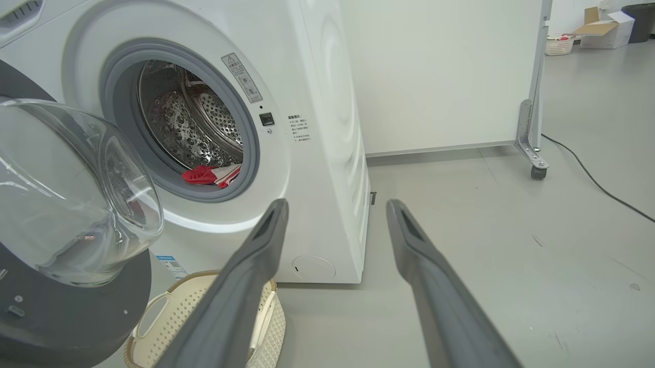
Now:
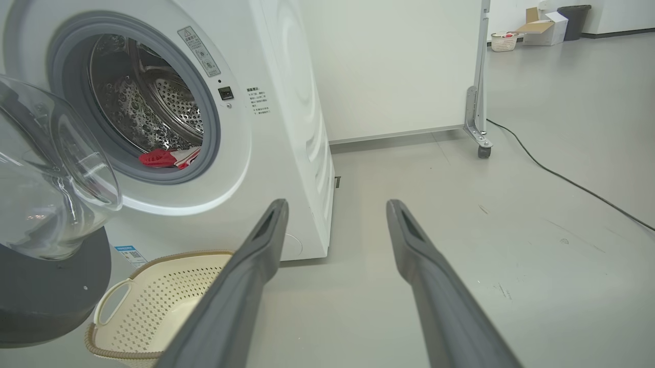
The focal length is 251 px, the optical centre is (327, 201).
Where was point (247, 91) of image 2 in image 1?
[289, 118]
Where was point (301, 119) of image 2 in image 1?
[340, 141]
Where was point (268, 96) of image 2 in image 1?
[309, 124]
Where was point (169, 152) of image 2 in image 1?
[210, 169]
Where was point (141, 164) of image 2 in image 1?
[183, 182]
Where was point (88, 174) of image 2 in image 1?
[135, 196]
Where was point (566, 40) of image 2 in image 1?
[631, 42]
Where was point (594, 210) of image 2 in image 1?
out of view
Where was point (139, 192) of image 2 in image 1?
[181, 209]
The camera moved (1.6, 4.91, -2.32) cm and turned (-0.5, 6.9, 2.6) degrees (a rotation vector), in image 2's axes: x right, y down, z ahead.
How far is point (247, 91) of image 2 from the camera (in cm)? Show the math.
In image 1: (289, 118)
Lens distortion: small
Without the rotation = (289, 118) rotated by (0.5, -6.9, -2.6) degrees = (253, 116)
Parallax in y = 116 - 91 = 25 px
Pixels from centre = 116 - 201 = -85 px
Depth = (focal length × move down - pixels from centre × move ahead) / parallax = (251 × 4.91 - (-85) × (-2.32)) / 25 = (1232.41 - 197.2) / 25 = 1035.21 / 25 = 41.4 cm
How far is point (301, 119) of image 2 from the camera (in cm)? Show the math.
In image 1: (340, 141)
Lens distortion: small
Without the rotation = (340, 141) rotated by (0.5, -6.9, -2.6) degrees = (307, 139)
Parallax in y = 139 - 119 = 20 px
Pixels from centre = 139 - 201 = -62 px
Depth = (focal length × move down - pixels from centre × move ahead) / parallax = (251 × 4.91 - (-62) × (-2.32)) / 20 = (1232.41 - 143.84) / 20 = 1088.57 / 20 = 54.4 cm
